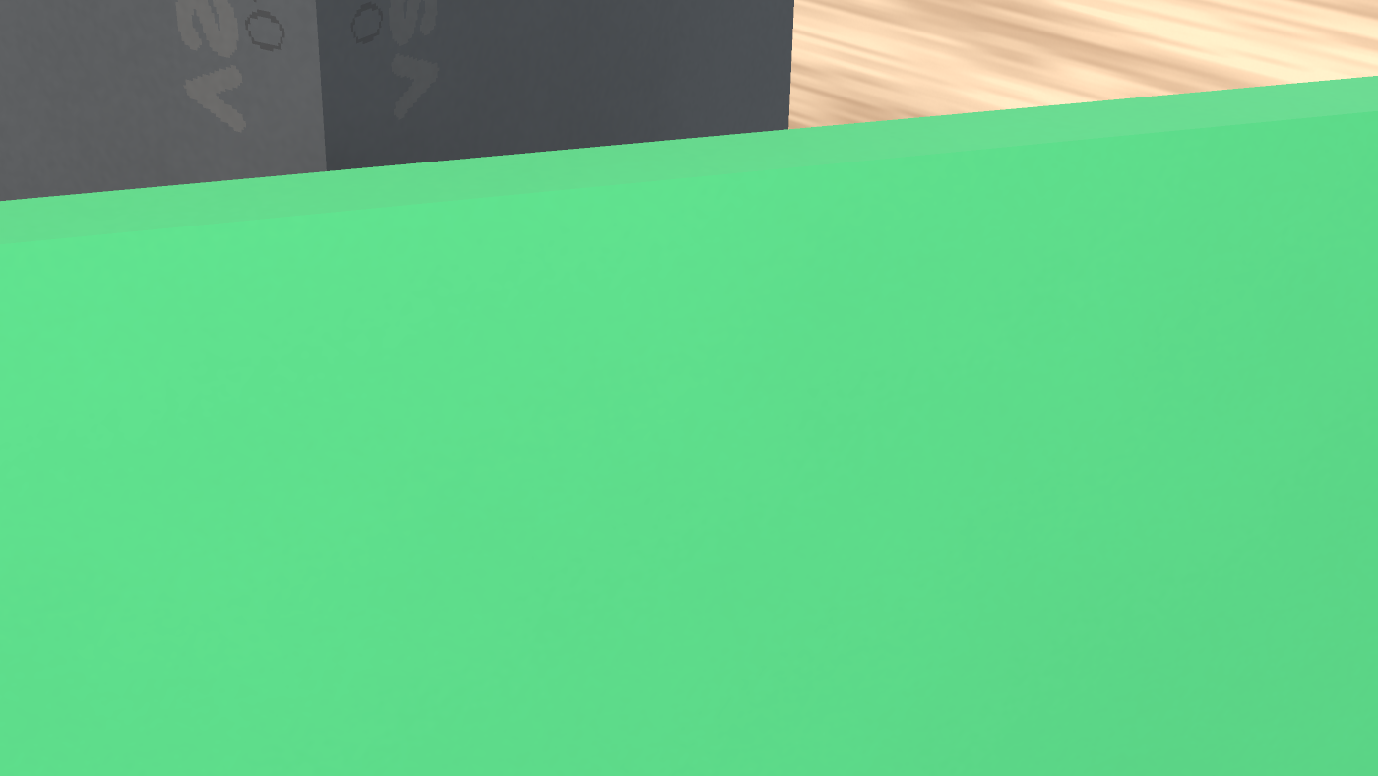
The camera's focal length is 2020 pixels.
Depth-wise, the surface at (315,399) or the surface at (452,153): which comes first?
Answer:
The surface at (315,399).
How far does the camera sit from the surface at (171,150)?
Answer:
14.4 cm.
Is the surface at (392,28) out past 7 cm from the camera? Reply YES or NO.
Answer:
YES.
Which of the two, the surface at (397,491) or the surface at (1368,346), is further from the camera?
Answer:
The surface at (1368,346).
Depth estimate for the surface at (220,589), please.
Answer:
13.3 cm.
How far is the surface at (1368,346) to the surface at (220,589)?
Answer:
8.7 cm.
